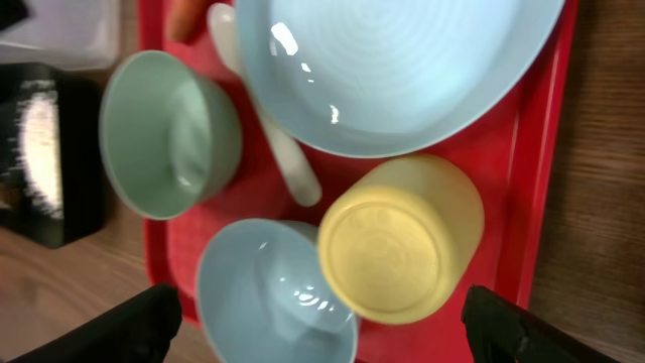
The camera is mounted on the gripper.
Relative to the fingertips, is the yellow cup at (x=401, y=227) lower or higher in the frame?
The yellow cup at (x=401, y=227) is higher in the frame.

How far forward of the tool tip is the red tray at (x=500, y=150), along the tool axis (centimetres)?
Close to 9.7 centimetres.

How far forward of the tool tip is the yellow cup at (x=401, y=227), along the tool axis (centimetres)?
Close to 3.1 centimetres.

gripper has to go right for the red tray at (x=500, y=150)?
yep

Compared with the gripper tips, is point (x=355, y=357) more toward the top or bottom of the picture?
Point (x=355, y=357) is closer to the bottom edge than the gripper tips.

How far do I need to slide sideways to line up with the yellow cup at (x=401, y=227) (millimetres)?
30 millimetres to the right or so.

